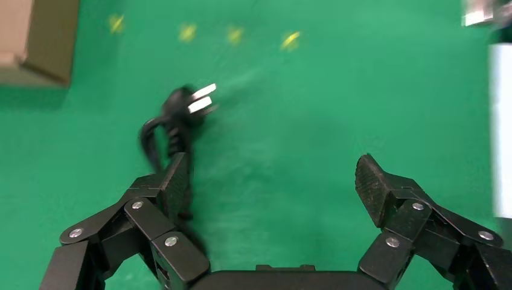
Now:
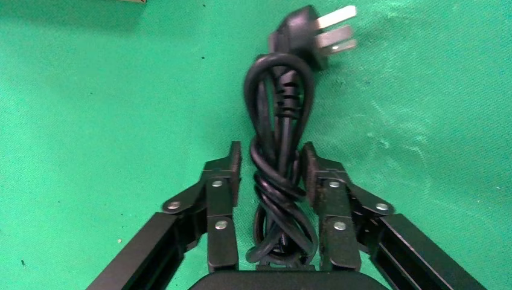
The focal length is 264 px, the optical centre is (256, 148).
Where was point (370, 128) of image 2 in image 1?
[236, 161]
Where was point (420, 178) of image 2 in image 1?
[274, 192]
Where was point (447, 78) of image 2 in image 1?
[280, 124]
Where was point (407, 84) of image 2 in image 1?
[256, 129]
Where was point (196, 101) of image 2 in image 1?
[113, 153]
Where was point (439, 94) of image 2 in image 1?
[277, 134]
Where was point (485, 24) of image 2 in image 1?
[294, 91]
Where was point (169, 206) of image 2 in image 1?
on the gripper
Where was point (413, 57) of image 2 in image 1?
[257, 112]
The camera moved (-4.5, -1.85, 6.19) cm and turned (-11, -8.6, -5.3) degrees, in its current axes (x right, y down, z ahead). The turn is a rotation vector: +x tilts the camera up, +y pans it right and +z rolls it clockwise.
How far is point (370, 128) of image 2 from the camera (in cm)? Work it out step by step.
In image 1: (236, 161)
Lens distortion: small
With the camera's turn undone = (236, 161) rotated by (11, 8.6, 5.3) degrees = (277, 110)
Shift in x = 277 - 370 = -93 px
Pixels from centre = 277 - 256 = 21 px
Depth = (focal length · move right - pixels from centre · move ahead) / shift = (264 · (-4.5) - 21 · 6.19) / (-93) = (-1188 - 129.99) / (-93) = -1317.99 / (-93) = 14.2 cm
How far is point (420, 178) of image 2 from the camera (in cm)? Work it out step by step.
In image 1: (274, 192)
Lens distortion: small
With the camera's turn undone = (274, 192) rotated by (11, 8.6, 5.3) degrees = (312, 145)
Shift in x = 312 - 420 = -108 px
Pixels from centre = 312 - 256 = 56 px
Depth = (focal length · move right - pixels from centre · move ahead) / shift = (264 · (-4.5) - 56 · 6.19) / (-108) = (-1188 - 346.64) / (-108) = -1534.64 / (-108) = 14.2 cm
